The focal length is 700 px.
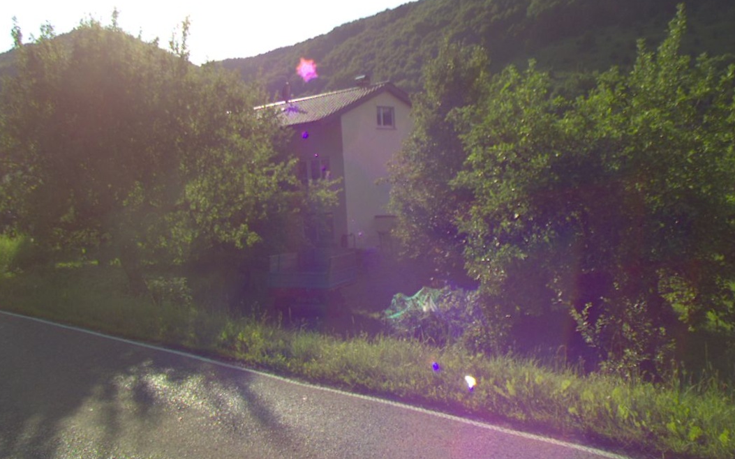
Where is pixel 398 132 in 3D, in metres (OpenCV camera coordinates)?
(1.62, -4.96, 36.42)

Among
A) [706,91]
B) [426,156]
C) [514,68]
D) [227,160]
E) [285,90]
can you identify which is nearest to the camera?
[514,68]

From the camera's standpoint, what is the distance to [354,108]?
33285mm

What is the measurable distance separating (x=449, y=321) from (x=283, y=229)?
25.8 ft

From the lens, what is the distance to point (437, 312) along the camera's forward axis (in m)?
15.4

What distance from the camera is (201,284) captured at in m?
23.8

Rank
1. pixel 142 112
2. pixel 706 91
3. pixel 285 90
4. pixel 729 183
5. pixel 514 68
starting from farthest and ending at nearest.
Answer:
pixel 285 90
pixel 142 112
pixel 706 91
pixel 729 183
pixel 514 68

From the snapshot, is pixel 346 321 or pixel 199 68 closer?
pixel 199 68

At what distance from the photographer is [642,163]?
7.40m

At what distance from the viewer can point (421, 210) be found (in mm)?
20865

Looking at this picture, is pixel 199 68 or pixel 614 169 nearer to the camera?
pixel 614 169

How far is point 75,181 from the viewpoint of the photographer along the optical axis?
1366 cm

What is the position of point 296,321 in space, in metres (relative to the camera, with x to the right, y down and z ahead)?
(-1.87, 2.35, 18.27)

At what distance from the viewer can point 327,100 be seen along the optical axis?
3720 cm

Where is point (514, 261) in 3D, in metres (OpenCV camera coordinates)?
(1.56, 0.32, 7.51)

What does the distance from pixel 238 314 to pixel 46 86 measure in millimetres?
7760

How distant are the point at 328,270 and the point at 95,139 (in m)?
9.12

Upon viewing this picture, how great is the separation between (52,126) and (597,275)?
430 inches

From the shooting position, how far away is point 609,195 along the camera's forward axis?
7.29 m

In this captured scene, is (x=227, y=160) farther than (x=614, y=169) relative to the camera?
Yes

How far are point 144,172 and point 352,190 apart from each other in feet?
64.1

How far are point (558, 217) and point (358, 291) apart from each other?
17.5 meters

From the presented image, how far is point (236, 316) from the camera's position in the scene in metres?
18.3
